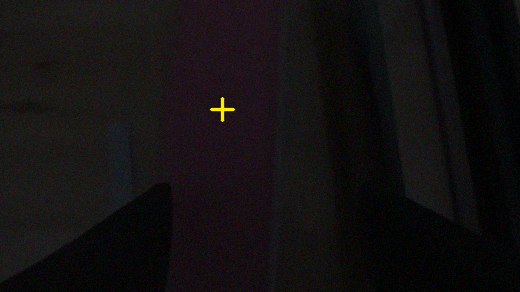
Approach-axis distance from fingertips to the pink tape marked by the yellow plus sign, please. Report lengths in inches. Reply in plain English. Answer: Around 0.8 inches forward.
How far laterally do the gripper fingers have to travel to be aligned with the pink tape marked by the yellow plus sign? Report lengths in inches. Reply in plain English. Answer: That's 0.4 inches to the left.
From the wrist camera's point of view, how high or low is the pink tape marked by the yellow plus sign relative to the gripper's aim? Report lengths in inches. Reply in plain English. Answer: 0.7 inches up in the wrist view.
